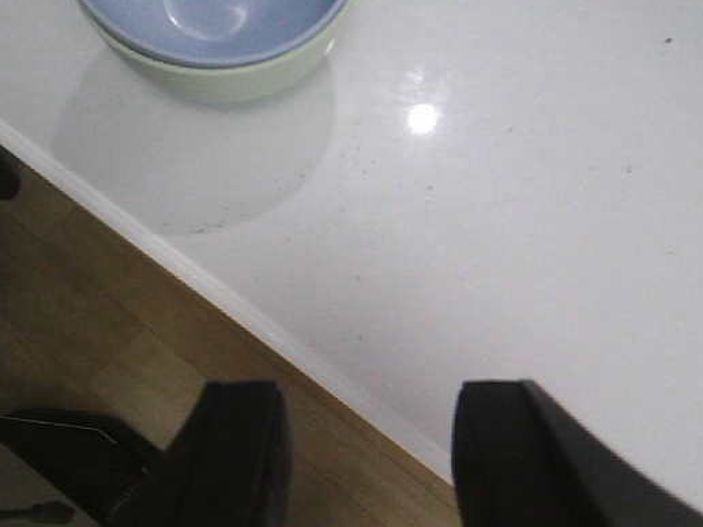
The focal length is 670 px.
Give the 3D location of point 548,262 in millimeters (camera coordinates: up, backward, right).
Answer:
(1, -328, 96)

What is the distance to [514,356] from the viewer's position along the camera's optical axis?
12.24 inches

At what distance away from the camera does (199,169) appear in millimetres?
339

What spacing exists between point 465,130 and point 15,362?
3.177ft

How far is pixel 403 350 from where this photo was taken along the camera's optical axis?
310 millimetres

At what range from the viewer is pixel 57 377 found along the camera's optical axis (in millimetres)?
1076

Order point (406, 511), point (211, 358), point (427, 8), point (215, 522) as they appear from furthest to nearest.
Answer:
1. point (211, 358)
2. point (406, 511)
3. point (427, 8)
4. point (215, 522)

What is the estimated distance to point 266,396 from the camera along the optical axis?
0.339 ft

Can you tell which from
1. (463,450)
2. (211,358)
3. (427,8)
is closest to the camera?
(463,450)

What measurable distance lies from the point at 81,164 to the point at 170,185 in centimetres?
4.7

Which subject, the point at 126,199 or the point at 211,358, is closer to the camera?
the point at 126,199

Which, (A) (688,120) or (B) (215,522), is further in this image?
(A) (688,120)

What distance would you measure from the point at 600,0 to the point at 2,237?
3.525 feet

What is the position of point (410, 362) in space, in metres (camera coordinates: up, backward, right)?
(-0.046, -0.308, 0.027)

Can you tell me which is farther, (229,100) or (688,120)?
(688,120)

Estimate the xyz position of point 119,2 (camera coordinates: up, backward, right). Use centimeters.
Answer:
(12.7, -32.7, -11.3)

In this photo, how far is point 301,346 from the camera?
1.013 feet

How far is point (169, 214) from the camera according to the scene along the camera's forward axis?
0.33 metres

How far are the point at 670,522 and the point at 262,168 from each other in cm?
28.8

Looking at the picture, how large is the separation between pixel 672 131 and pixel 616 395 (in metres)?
0.15

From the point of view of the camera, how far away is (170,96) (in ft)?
1.16

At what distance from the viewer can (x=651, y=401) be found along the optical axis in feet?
1.00

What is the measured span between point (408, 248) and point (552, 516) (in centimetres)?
24.8
